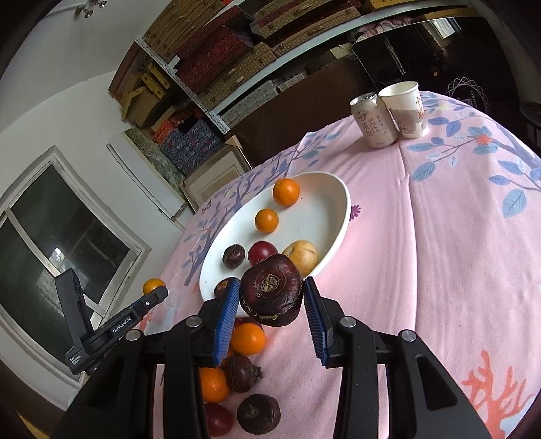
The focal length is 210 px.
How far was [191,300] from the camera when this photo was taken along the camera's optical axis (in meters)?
0.354

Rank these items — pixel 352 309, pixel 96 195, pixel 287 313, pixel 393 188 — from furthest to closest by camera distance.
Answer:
1. pixel 96 195
2. pixel 393 188
3. pixel 352 309
4. pixel 287 313

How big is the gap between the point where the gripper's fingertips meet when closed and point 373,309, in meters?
0.095

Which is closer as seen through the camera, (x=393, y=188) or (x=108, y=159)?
(x=393, y=188)

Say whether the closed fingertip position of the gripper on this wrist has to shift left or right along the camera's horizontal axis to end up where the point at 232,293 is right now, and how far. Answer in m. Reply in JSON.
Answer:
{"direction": "left", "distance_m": 0.022}

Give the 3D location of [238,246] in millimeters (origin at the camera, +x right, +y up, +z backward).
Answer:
(-52, -25, -319)

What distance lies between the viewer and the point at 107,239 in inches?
46.62

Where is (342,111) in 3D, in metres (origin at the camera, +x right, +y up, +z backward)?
(0.366, 0.615, -0.909)

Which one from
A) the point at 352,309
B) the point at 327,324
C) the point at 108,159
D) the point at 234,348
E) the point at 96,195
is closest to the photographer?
the point at 327,324

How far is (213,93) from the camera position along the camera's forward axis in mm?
1003

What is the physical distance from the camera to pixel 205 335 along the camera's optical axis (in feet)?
0.236

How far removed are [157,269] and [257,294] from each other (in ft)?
4.688

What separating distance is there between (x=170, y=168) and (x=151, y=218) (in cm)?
47.0

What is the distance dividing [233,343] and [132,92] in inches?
67.74

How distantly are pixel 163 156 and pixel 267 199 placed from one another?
5.018ft

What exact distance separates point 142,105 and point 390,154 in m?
1.691

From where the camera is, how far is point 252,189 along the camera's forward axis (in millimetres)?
541

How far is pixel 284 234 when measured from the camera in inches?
12.08

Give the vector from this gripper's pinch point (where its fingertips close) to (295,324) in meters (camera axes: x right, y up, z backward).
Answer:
(0.022, -0.060, -0.068)

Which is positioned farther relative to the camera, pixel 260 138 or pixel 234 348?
pixel 260 138

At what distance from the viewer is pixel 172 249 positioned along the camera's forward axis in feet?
4.686

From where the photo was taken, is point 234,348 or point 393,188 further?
point 393,188

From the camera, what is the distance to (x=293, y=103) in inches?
37.91

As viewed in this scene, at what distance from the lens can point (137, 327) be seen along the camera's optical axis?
0.413 m

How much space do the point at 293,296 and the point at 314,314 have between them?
1.04 inches

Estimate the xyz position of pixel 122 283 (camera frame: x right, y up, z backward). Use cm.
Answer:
(-100.3, -35.8, -110.7)

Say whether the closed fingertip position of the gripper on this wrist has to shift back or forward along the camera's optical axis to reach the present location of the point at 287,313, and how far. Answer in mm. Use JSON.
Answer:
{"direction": "back", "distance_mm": 20}
